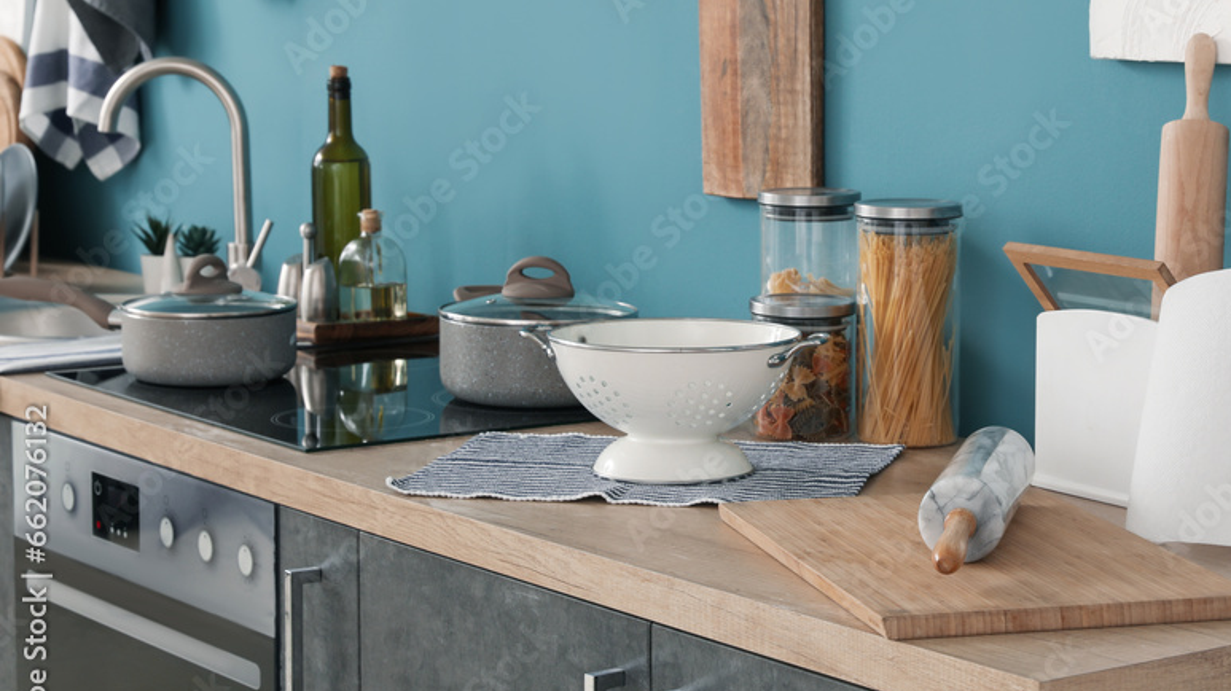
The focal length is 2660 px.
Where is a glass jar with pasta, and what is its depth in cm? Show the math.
Pixel: (908, 322)
Edge pixels: (905, 198), (908, 446)
Size in the image = √((908 − 905)² + (446 − 198)²) = 248 px
Physical size ≈ 27.4 cm
Depth = focal length × physical size / size in the image = 2660 × 27.4 / 248 = 293.9 cm
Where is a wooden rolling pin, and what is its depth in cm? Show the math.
Pixel: (1191, 175)
Edge pixels: (1182, 281), (1201, 35)
Size in the image = √((1201 − 1182)² + (281 − 35)²) = 247 px
Physical size ≈ 24.8 cm
Depth = focal length × physical size / size in the image = 2660 × 24.8 / 247 = 267.1 cm
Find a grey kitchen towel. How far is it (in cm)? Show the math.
Pixel: (578, 481)
Edge pixels: (387, 481), (884, 467)
Size in the image = √((884 − 387)² + (481 − 467)²) = 497 px
Physical size ≈ 51.7 cm
Depth = focal length × physical size / size in the image = 2660 × 51.7 / 497 = 276.7 cm
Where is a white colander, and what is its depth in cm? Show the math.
Pixel: (674, 389)
Edge pixels: (572, 389), (824, 338)
Size in the image = √((824 − 572)² + (389 − 338)²) = 257 px
Physical size ≈ 26.0 cm
Depth = focal length × physical size / size in the image = 2660 × 26.0 / 257 = 269.1 cm
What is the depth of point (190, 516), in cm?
300.8
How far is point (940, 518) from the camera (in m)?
2.364
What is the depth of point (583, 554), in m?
2.464
